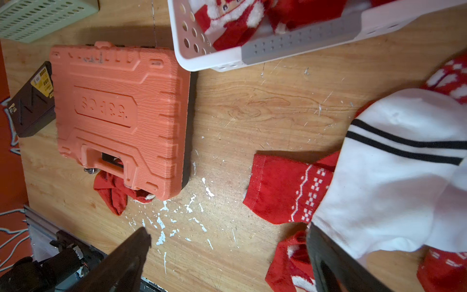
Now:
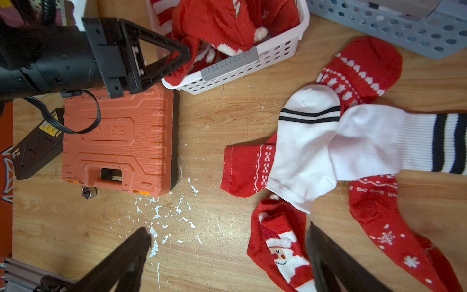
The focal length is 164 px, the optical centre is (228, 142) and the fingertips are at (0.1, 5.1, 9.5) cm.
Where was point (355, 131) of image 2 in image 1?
out of view
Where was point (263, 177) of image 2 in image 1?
[305, 211]
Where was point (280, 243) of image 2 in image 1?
[311, 288]
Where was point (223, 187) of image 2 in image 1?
[246, 203]
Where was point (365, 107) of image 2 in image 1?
out of view
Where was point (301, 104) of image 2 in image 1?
[390, 118]
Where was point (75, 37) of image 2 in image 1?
out of view
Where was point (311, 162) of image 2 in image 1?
[394, 221]
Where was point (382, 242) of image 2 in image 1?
out of view
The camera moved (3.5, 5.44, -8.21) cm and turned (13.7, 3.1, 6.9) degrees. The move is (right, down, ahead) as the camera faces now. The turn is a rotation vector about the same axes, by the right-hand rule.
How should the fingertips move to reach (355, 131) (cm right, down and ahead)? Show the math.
Match in image 1: out of view, so can't triangulate
Estimated depth ≈ 21.8 cm
Right of the camera ≈ 17.0 cm
Down from the camera ≈ -1.3 cm
From the fingertips = (right, down, depth) − fingertips = (17.0, -1.3, 21.8) − (0.1, 5.1, 9.5) = (16.9, -6.4, 12.3) cm
If I closed now, would that point be between the fingertips? no
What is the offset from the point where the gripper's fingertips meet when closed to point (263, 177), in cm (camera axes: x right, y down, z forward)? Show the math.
Match in image 1: (305, 211)
Lens distortion: small
Corrected for the turn = (305, 211) rotated by (-13.7, -3.1, -6.9) degrees = (315, 249)
Parallax in y = 249 − 177 = 72 px
Pixels from centre = 249 − 142 = 107 px
Depth = (focal length × move down − pixels from centre × move ahead) / parallax = (164 × 5.44 − 107 × (-8.21)) / 72 = (892.16 − (-878.47)) / 72 = 1770.63 / 72 = 24.6 cm
Right of the camera ≈ 5.3 cm
Down from the camera ≈ 5.0 cm
From the fingertips = (right, down, depth) − fingertips = (5.3, 5.0, 24.6) − (0.1, 5.1, 9.5) = (5.2, -0.1, 15.1) cm
If I closed now, would that point be between the fingertips? no
